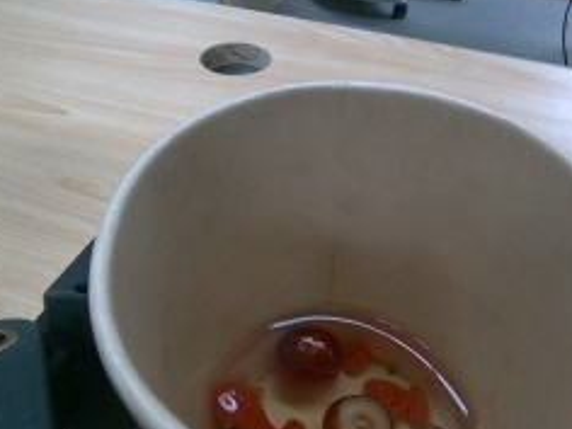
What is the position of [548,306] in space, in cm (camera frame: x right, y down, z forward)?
(4.4, 1.5, 8.6)

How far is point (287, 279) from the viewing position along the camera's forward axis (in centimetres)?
12.6

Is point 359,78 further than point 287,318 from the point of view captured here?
Yes

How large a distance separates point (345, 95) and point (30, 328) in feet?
0.210

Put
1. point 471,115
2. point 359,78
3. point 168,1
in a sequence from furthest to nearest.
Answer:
point 168,1 > point 359,78 > point 471,115

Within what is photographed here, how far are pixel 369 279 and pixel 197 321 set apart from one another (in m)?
0.047

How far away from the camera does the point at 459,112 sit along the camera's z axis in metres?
0.094

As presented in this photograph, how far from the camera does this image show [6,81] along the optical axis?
33.3cm

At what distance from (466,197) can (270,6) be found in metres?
1.924

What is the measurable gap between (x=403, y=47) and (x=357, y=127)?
314 millimetres

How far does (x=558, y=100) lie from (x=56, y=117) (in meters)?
0.316

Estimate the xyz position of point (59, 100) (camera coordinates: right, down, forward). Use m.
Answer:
(-0.137, -0.069, 0.319)

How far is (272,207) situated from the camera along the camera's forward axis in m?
0.110

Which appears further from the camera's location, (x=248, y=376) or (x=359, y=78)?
(x=359, y=78)

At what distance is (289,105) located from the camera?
96mm

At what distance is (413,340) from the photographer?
127 millimetres

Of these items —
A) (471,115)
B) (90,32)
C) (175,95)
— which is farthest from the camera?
(90,32)

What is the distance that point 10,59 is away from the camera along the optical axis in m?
0.354

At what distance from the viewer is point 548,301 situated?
8.6 cm

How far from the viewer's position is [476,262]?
0.102 metres

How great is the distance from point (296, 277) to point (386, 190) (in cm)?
3.2

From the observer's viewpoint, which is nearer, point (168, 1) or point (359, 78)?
point (359, 78)

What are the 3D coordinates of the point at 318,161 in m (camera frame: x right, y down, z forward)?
(0.007, -0.011, 0.107)
